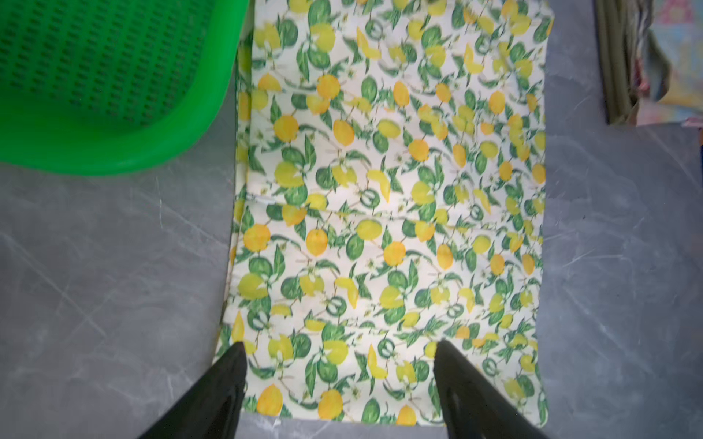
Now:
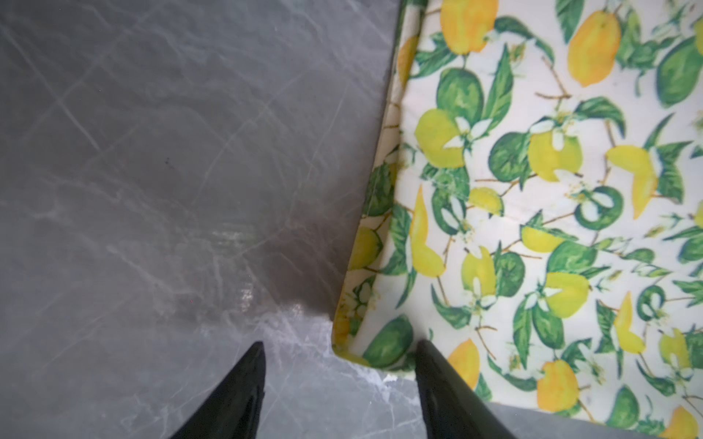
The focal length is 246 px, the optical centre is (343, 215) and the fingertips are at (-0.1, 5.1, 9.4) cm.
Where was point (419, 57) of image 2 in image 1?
[237, 255]
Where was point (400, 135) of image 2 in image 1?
[229, 289]
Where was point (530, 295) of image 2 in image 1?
[316, 355]
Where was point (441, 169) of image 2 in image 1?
[252, 300]
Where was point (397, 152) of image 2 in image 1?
[227, 298]
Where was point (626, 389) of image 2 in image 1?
[373, 400]
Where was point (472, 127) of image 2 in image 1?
[270, 277]
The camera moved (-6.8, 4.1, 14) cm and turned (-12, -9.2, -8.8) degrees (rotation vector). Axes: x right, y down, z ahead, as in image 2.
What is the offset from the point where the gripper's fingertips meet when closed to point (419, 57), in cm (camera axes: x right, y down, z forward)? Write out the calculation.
In image 1: (237, 255)
Lens distortion: small, but non-square pixels can throw off triangulation
Depth by eye ≈ 9.0 cm
Right of the camera ≈ 2.8 cm
Down from the camera ≈ -5.4 cm
From the fingertips = (right, down, depth) - fingertips = (2.8, -5.4, 9.0) - (-0.1, 5.1, 9.4) = (2.9, -10.5, -0.4) cm
Between the fingers? no
